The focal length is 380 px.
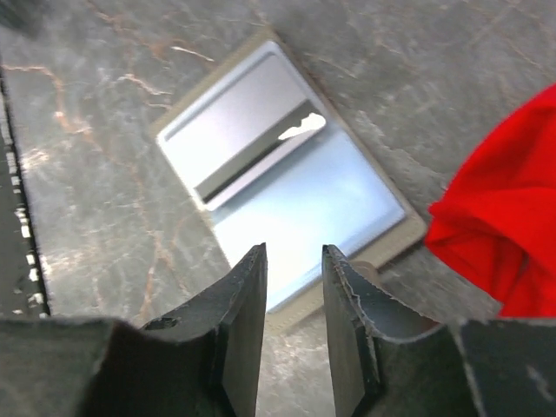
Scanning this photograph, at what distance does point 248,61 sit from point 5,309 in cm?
25.0

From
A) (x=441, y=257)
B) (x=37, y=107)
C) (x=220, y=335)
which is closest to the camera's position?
(x=220, y=335)

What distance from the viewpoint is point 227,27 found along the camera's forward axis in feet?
0.82

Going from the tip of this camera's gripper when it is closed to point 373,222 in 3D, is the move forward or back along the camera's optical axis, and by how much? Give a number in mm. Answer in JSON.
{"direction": "forward", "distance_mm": 42}

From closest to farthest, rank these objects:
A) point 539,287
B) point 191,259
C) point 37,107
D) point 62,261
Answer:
1. point 539,287
2. point 191,259
3. point 62,261
4. point 37,107

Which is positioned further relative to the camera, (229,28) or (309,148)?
(229,28)

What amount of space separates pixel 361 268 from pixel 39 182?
24.4cm

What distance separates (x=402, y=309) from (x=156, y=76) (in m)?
0.24

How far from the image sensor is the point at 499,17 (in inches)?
7.72

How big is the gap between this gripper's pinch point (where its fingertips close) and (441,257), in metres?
0.09

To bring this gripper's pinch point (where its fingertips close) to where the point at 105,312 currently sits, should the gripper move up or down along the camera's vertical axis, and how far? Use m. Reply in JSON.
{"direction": "down", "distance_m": 0.052}

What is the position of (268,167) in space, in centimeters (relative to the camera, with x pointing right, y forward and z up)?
(-0.5, 21.6, 2.4)

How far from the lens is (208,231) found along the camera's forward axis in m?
0.24

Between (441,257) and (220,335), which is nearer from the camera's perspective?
(220,335)

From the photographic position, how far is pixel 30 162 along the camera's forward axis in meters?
0.29

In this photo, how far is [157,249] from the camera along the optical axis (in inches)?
9.78

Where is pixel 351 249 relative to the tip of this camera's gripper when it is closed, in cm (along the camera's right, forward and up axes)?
(3.2, 4.5, -0.4)

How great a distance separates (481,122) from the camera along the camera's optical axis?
0.636 feet

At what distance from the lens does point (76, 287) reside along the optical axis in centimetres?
26.6

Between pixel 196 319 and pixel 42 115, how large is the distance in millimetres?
285

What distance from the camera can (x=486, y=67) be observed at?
196 millimetres

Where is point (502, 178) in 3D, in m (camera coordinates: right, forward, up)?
(0.099, 0.160, 0.013)

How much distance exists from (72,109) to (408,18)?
24.0 centimetres

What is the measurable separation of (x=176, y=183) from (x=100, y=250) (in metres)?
0.07

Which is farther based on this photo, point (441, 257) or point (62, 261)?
point (62, 261)

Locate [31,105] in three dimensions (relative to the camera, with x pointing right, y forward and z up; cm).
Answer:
(-18.9, 29.7, 7.9)

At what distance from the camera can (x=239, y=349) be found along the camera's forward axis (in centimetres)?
7.5
